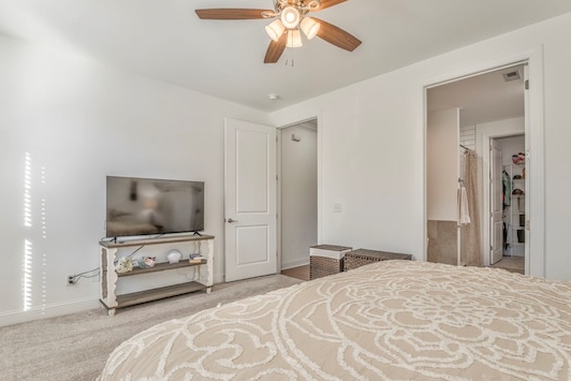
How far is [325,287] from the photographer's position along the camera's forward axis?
1.32m

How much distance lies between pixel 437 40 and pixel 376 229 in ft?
6.46

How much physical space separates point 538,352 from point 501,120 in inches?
213

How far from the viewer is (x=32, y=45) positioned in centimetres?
296

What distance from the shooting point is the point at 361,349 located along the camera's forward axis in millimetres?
745

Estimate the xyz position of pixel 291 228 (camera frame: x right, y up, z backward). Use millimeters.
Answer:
(120, -694, -5279)

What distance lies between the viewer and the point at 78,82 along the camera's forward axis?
3196 mm

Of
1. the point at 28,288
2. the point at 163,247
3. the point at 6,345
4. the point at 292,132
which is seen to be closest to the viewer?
the point at 6,345

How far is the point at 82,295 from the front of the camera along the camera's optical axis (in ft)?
10.1

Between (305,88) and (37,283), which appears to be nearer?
(37,283)

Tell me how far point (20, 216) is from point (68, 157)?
2.26ft

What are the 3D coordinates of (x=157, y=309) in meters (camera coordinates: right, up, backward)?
(-1.32, -1.24, -3.03)

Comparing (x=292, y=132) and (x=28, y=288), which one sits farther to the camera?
(x=292, y=132)

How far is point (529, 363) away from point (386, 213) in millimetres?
2666

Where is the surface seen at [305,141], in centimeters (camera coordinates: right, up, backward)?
(40, 93, -564)

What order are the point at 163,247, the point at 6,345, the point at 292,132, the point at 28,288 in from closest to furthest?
1. the point at 6,345
2. the point at 28,288
3. the point at 163,247
4. the point at 292,132

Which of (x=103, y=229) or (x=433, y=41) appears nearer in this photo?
(x=433, y=41)

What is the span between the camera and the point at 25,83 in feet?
9.58

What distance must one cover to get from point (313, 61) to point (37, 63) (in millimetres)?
2701

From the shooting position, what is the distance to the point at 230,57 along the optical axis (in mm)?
3047

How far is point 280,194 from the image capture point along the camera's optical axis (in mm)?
4961

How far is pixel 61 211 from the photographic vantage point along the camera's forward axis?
3021 mm

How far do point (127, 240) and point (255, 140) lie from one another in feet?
7.18
